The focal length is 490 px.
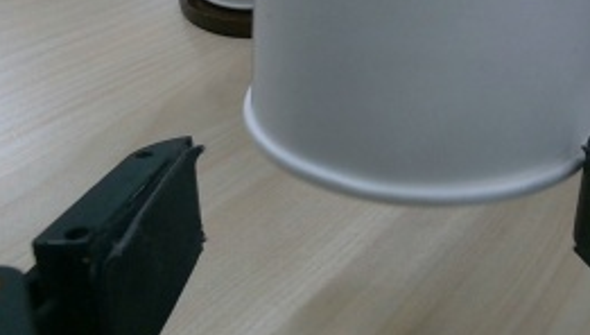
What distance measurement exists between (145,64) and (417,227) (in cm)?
25.4

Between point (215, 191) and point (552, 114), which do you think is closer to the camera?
point (552, 114)

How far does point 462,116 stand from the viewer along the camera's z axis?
0.100m

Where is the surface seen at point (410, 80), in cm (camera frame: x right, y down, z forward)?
(2.4, -1.8, 9.8)

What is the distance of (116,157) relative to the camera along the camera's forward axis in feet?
0.965

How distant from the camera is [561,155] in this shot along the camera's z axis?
0.112 meters

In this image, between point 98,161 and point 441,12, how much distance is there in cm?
25.0

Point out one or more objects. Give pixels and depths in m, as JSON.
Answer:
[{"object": "cup", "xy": [423, 26], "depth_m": 0.092}]

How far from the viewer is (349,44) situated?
10.0 cm

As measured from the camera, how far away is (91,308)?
0.070 m

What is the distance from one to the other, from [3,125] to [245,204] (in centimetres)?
22.1

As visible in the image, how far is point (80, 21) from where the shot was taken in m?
0.466

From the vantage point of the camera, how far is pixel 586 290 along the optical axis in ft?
0.524

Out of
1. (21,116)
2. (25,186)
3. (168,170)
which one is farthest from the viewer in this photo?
(21,116)

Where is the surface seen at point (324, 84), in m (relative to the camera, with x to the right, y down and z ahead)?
(0.007, -0.018, 0.107)

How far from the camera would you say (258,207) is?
23.3 cm

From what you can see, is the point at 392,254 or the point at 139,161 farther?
the point at 392,254
